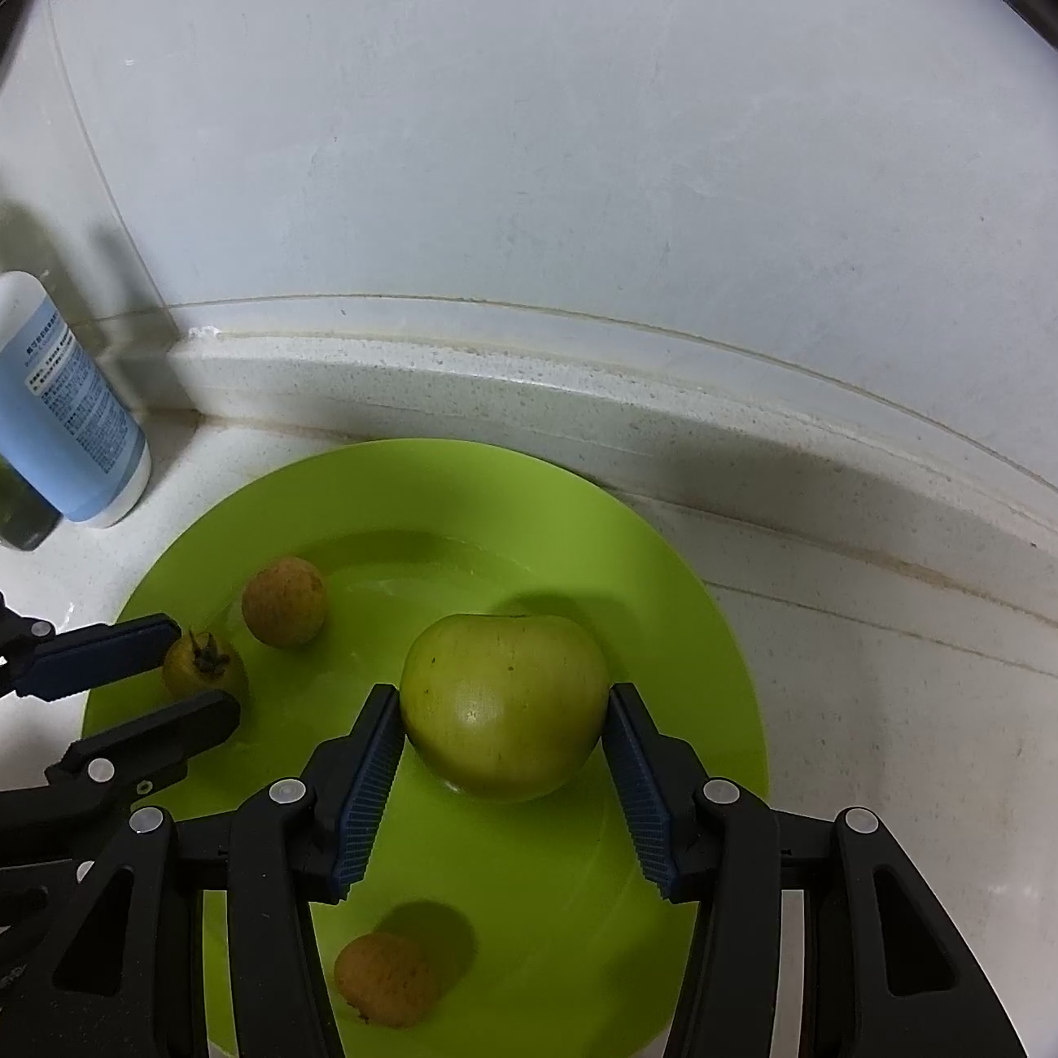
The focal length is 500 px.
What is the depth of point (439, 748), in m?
0.10
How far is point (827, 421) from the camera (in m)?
0.13
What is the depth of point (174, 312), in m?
0.17
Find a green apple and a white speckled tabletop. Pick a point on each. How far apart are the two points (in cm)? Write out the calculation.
Green apple: pixel (506, 705), depth ≈ 9.8 cm
White speckled tabletop: pixel (862, 733), depth ≈ 13.1 cm
Offset in the image plane ≈ 12.5 cm
Depth offset = 13.1 - 9.8 = 3.3 cm
Distance = sqrt(offset in the image plane^2 + depth offset^2) = sqrt(12.5^2 + 3.3^2) = 12.9 cm
